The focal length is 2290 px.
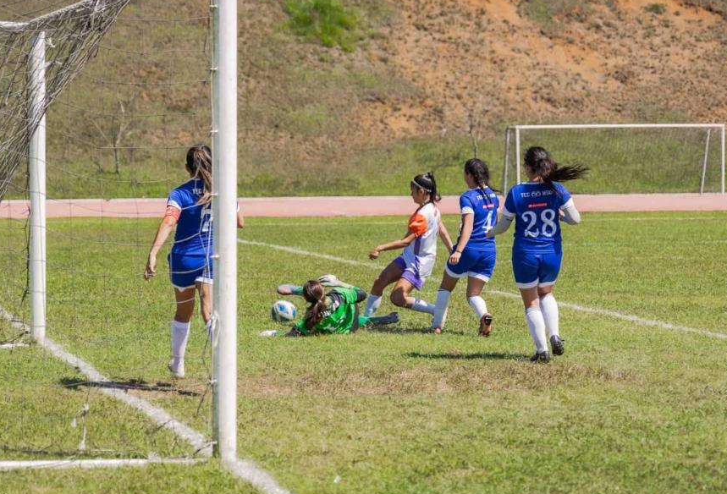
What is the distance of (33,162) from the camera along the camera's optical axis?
19012 millimetres

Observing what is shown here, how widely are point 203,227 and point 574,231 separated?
27612mm

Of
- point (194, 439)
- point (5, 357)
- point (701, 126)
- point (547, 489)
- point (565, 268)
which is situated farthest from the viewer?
point (701, 126)

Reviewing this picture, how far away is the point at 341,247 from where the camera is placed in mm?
35849

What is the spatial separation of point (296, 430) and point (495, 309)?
10.6 m

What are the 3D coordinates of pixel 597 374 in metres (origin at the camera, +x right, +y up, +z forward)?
(1.57, -0.85, 15.34)

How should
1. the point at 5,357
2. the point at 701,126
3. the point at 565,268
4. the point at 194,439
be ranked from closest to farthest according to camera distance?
the point at 194,439 < the point at 5,357 < the point at 565,268 < the point at 701,126

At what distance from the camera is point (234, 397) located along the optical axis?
37.6 feet

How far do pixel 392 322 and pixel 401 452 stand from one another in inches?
364

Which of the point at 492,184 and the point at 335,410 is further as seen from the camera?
the point at 492,184

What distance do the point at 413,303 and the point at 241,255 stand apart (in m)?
12.9

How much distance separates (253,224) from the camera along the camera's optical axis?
46951 millimetres

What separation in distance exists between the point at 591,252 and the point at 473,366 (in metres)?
18.3

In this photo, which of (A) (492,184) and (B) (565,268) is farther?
(A) (492,184)

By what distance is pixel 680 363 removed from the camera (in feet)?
53.6

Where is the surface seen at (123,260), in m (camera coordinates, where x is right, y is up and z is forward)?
(-3.30, -0.19, 31.62)

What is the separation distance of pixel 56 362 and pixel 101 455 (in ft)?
17.5

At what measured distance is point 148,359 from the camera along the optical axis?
16.8m

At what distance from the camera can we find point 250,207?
58.6 metres

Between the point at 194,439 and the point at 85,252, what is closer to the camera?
the point at 194,439

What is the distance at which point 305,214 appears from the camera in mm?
54099

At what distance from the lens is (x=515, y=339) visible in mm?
18782

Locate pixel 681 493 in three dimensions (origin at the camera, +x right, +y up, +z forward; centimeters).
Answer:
(140, -108, 1005)
